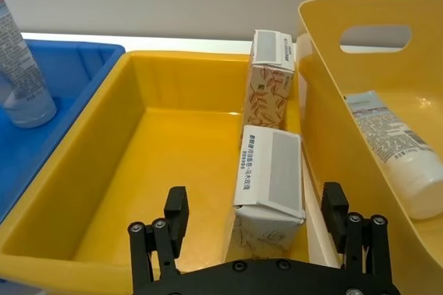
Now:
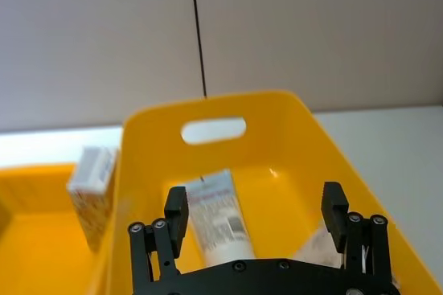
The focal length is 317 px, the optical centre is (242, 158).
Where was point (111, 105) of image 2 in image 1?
[233, 12]
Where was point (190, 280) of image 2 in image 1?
on the gripper
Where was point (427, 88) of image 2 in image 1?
out of view
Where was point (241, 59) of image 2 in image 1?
out of view
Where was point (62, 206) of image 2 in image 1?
[201, 102]
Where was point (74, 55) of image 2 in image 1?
out of view
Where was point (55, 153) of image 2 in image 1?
hidden
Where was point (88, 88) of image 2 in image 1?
out of view
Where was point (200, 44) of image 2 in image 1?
out of view
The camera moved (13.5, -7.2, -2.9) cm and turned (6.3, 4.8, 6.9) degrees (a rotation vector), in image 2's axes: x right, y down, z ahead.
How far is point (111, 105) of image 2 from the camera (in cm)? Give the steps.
Same point in image 1: (233, 12)
Lens distortion: small
With the camera's turn undone = (233, 12) rotated by (-6.3, -4.8, -6.9) degrees = (192, 55)
Shift in x = 192 - 111 = 81 px
Pixels from centre = 192 - 242 = -50 px
Depth = (focal length * move right - pixels from centre * move ahead) / shift = (317 * 13.5 - (-50) * (-2.9)) / 81 = (4279.5 - 145) / 81 = 4134.5 / 81 = 51.0 cm
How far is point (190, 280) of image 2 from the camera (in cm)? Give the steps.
Same point in image 1: it moves with the camera, so can't triangulate
Depth: about 11.3 cm
